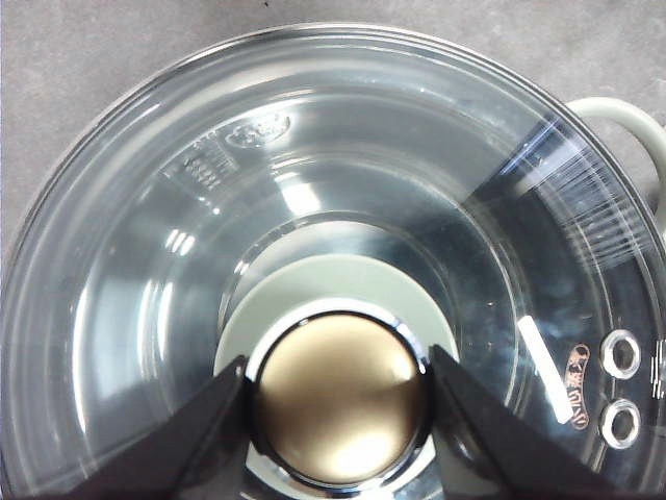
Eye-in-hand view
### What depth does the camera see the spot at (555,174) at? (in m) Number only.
0.184

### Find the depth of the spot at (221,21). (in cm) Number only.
32.1

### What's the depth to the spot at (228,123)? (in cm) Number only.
18.8

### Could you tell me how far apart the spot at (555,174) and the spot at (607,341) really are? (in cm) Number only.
6.4

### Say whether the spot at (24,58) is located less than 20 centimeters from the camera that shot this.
No.

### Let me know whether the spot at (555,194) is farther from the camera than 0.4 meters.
No.

